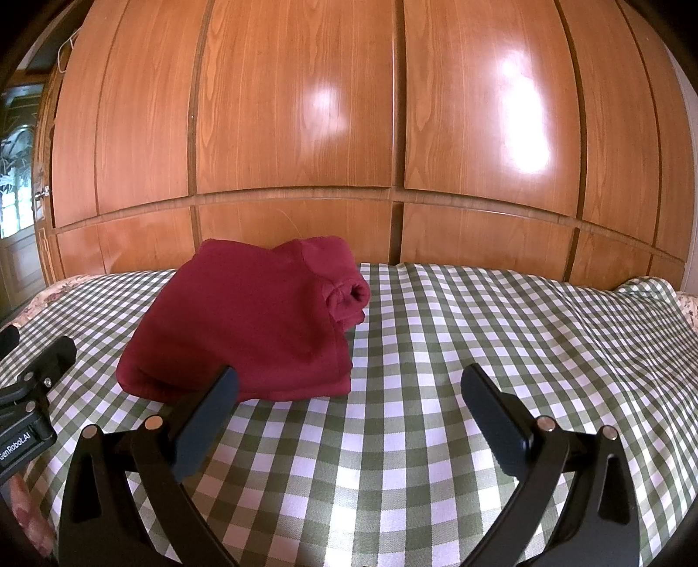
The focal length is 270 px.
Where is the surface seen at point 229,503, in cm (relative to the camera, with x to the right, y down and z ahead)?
(-6.4, 11.9, 11.1)

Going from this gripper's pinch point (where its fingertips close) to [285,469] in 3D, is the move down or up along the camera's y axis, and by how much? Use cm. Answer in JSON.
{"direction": "down", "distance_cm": 7.1}

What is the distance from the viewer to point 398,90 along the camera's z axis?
1.047 ft

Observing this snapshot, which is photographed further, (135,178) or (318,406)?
(135,178)

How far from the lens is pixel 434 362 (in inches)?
9.17

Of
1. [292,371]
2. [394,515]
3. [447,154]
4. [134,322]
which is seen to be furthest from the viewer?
[447,154]

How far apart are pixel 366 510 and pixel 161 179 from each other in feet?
1.73

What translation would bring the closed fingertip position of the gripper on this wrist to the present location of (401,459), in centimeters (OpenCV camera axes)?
(3.7, 6.9, 1.9)

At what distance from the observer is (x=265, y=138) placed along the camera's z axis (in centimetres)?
35.2

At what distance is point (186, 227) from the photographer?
0.42 metres

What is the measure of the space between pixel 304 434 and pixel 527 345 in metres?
0.25

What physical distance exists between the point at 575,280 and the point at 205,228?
0.79m

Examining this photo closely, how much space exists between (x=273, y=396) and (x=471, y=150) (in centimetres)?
43.8

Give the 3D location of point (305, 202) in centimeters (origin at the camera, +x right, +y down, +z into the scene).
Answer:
(-5.6, -14.1, 40.5)

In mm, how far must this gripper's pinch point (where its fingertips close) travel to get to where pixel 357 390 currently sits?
89

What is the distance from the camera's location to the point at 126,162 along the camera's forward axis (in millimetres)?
348

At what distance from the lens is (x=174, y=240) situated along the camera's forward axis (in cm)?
43.3

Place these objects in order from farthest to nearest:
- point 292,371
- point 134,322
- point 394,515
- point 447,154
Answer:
point 447,154 > point 134,322 > point 292,371 > point 394,515

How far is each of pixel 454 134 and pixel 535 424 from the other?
0.42 metres

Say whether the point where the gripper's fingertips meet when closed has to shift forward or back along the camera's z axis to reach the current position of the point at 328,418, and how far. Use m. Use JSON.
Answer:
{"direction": "forward", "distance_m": 0.052}

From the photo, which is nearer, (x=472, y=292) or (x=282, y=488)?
(x=282, y=488)

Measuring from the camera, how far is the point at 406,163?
374 mm

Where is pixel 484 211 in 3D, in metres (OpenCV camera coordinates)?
(0.249, -0.142, 0.413)

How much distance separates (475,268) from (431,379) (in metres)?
0.30

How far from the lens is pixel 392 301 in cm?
34.0

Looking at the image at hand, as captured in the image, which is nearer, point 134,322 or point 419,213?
point 134,322

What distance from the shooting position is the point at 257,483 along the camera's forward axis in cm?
12.7
